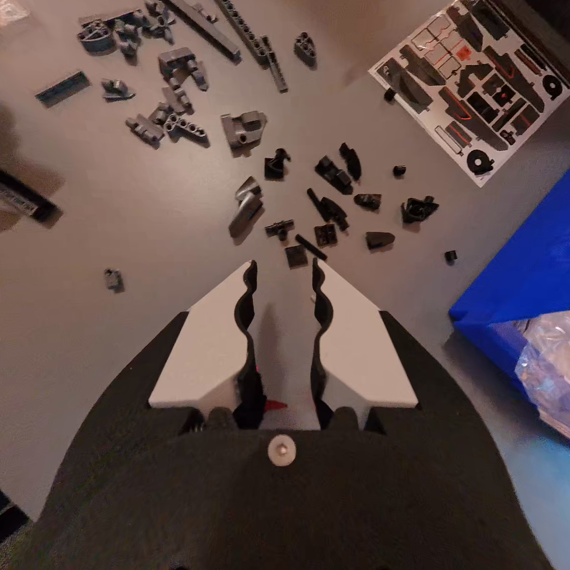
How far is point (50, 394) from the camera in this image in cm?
16.9

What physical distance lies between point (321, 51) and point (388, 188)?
0.14 m

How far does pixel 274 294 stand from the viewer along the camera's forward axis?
0.635ft

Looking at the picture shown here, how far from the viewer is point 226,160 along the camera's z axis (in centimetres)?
20.0

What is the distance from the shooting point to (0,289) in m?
0.17

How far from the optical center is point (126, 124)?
0.19m

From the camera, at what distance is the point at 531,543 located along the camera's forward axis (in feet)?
0.14

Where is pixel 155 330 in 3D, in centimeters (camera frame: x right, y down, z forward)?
(-9.8, 3.4, 18.1)

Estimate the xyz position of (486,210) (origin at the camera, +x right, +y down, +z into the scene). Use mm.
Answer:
(185, -69, 220)

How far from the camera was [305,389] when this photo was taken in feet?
0.62

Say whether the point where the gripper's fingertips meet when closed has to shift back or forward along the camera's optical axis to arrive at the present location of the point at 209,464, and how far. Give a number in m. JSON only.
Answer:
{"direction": "back", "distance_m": 0.105}

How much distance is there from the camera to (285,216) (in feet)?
0.66

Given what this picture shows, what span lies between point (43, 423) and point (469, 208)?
37.9cm

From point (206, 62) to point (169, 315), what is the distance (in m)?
0.22

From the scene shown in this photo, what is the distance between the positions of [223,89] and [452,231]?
0.774 feet

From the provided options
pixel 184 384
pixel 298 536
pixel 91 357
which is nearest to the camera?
pixel 298 536

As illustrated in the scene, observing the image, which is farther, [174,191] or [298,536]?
[174,191]

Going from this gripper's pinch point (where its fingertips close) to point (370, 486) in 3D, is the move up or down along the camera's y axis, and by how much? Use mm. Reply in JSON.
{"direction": "down", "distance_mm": 52}

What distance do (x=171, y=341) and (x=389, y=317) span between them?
3.08 inches

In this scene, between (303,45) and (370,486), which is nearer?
(370,486)

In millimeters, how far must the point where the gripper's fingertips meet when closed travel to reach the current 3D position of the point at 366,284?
86

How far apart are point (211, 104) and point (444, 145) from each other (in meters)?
0.21

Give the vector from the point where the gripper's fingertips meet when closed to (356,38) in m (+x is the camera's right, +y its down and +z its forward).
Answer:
(0.067, -0.216, 0.071)

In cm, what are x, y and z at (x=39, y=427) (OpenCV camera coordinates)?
(-17.0, 9.9, 16.6)

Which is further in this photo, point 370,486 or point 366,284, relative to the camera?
point 366,284

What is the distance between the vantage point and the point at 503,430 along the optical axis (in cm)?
20.1

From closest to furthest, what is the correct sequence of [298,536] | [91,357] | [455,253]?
[298,536]
[91,357]
[455,253]
